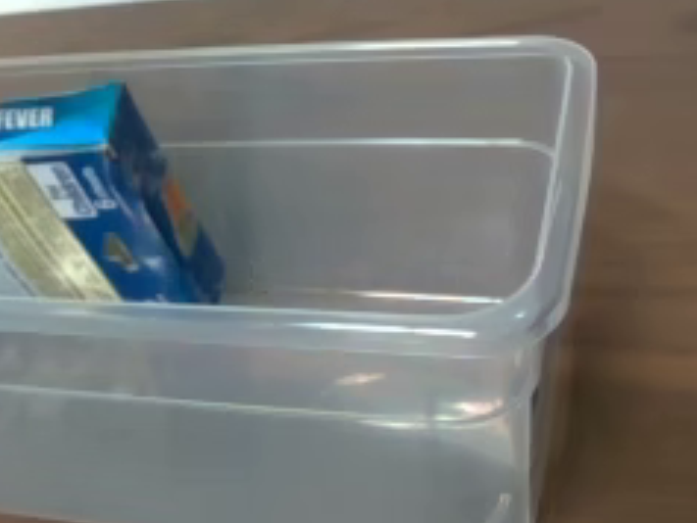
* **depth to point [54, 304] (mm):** 210
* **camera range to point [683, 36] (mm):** 472
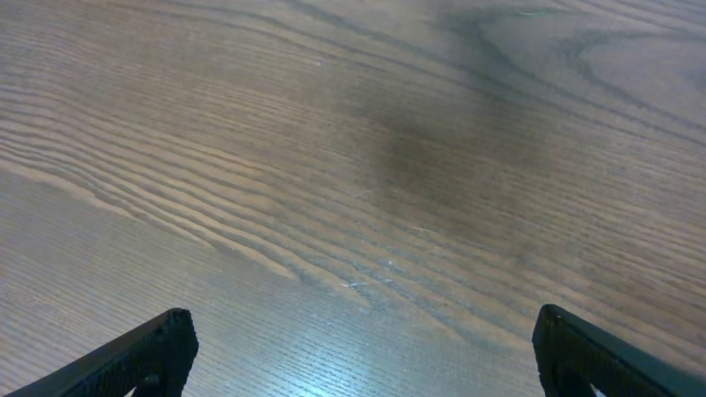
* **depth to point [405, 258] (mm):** 278
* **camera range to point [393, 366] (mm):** 263
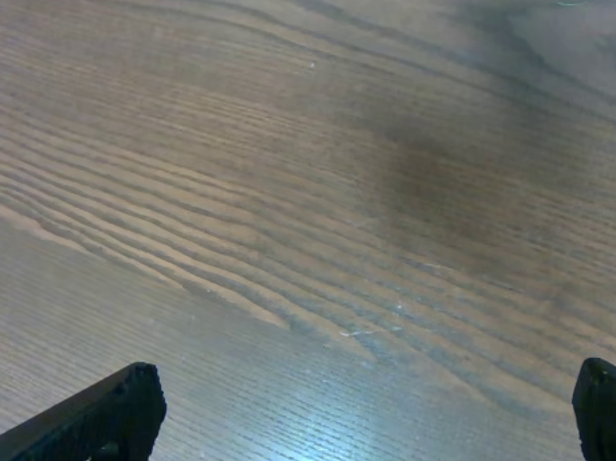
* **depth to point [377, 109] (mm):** 303
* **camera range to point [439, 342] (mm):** 263
